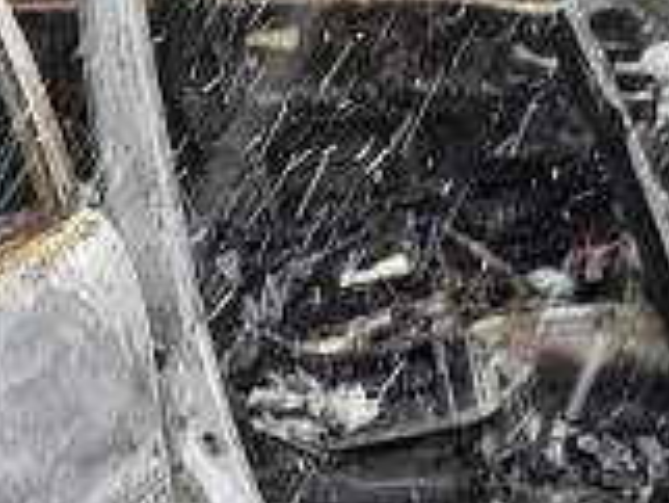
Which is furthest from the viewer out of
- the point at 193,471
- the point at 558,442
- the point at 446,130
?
the point at 446,130

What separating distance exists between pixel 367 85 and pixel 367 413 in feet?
4.16

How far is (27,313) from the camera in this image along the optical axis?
9.94 ft

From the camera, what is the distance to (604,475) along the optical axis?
3950 millimetres

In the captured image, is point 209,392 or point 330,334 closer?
point 209,392

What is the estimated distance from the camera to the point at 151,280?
3.35 metres

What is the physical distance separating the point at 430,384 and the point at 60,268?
4.37 ft

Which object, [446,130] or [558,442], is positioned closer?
[558,442]

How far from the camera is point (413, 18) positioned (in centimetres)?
522

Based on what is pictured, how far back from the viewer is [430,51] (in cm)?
523

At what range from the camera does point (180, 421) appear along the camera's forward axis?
11.0ft

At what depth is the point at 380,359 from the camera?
436 cm

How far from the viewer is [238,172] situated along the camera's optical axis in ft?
16.5

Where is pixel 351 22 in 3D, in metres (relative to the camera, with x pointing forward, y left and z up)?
(5.24, -0.04, 0.62)

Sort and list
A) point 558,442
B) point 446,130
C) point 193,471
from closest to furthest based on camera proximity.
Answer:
point 193,471, point 558,442, point 446,130

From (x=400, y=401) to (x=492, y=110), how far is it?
1149mm

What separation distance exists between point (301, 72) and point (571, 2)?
2.29 meters

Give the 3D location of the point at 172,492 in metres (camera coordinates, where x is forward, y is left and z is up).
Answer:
(3.31, 0.28, -0.42)

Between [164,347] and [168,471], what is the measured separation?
8.9 inches

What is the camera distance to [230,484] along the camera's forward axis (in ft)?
11.1

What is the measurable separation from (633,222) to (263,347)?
66.9 inches

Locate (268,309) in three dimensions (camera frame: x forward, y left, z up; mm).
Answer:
(4642, 162, -141)
